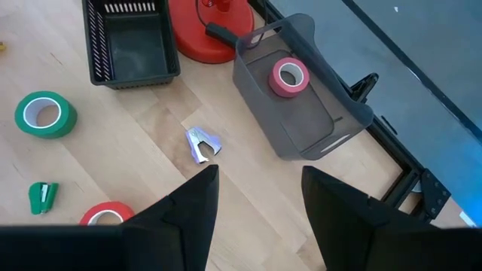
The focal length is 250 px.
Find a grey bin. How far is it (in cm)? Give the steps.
Position in the image: (310, 121)
Edges: (254, 115), (329, 66)
Span in the image = sqrt((329 - 254)^2 + (115 - 66)^2) = 90 px
True span: about 15.0 cm
Distance from the camera = focal length * true span / span in the image = 250 * 15.0 / 90 = 41.7 cm
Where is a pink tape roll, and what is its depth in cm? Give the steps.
Position in the image: (290, 65)
Edges: (274, 91), (302, 63)
Span in the image = sqrt((302 - 274)^2 + (91 - 63)^2) = 40 px
True span: about 6.6 cm
Distance from the camera = focal length * true span / span in the image = 250 * 6.6 / 40 = 41.2 cm
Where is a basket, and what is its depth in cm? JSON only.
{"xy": [129, 37], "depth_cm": 38.9}
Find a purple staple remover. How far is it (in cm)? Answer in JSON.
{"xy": [198, 136], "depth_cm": 36.1}
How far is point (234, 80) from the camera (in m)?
0.398
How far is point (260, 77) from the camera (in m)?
0.414
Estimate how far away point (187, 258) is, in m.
0.062
